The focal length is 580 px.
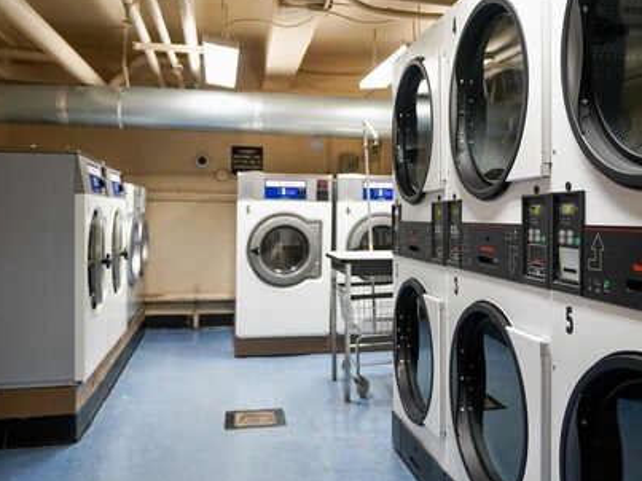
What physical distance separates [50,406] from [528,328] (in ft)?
8.37

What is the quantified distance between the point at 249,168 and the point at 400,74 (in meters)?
3.72

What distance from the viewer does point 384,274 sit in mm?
3550

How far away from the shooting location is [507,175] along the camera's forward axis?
1632 millimetres

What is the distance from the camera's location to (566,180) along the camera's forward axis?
137 cm

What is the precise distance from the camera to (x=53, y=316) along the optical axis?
303 centimetres

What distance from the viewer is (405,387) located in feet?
9.09

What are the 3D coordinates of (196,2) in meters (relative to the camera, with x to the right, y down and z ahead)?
(-0.92, -1.79, 4.38)

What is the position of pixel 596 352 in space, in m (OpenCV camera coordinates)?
(0.63, 0.26, 1.27)

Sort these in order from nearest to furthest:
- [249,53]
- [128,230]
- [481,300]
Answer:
[481,300] → [128,230] → [249,53]

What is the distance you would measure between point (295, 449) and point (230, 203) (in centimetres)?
371

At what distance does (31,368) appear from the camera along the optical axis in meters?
3.05

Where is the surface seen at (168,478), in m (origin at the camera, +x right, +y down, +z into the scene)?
(-0.69, 1.09, 2.74)

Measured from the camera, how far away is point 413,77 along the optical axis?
263 centimetres

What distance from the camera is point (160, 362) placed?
4854 millimetres

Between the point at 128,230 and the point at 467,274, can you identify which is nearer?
the point at 467,274

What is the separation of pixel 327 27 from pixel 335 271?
216cm

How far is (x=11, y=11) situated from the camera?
11.0ft

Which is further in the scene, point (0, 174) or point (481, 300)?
point (0, 174)

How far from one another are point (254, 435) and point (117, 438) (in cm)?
72

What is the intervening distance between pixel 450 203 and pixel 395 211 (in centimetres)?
74

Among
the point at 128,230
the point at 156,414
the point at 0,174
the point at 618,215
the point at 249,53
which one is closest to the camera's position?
the point at 618,215

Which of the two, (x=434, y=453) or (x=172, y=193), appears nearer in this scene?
(x=434, y=453)
